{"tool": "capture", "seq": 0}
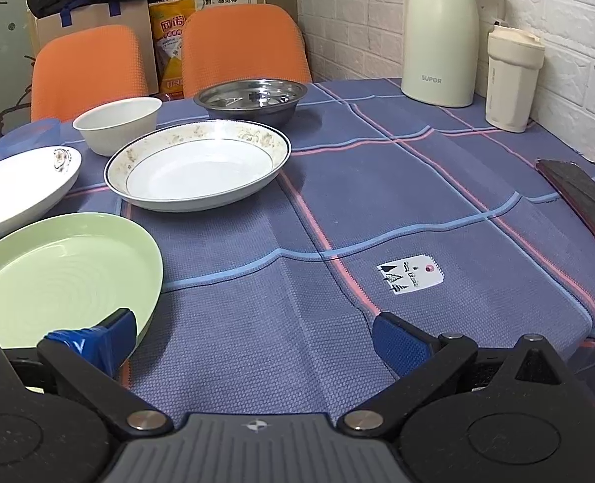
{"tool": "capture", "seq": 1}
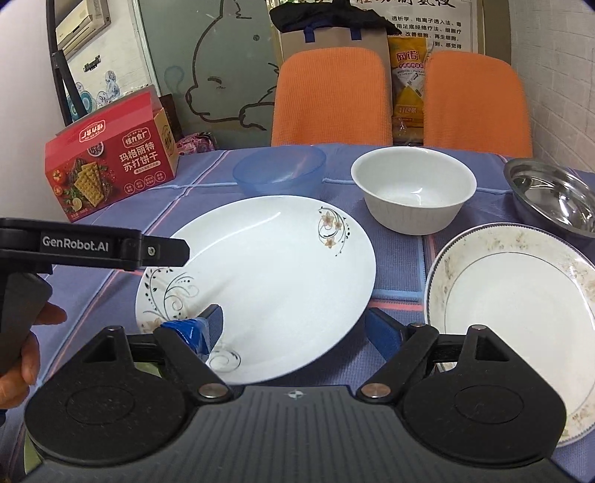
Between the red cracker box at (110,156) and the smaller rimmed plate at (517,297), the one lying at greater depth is the red cracker box.
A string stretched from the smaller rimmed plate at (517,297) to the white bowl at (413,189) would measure 15.8 centimetres.
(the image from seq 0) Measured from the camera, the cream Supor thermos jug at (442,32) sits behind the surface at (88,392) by 41.9 centimetres.
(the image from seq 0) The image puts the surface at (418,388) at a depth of 6.9 centimetres.
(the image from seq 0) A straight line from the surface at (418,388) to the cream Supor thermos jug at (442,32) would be 57.9 centimetres long.
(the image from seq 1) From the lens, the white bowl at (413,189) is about 27.6 centimetres away.
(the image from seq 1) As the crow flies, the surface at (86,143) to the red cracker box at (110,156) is 5.7 centimetres.
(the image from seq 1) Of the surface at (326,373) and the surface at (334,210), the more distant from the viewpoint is the surface at (334,210).
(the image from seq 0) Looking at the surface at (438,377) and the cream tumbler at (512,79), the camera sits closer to the surface at (438,377).
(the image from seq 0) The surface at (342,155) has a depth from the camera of 39.3 centimetres.
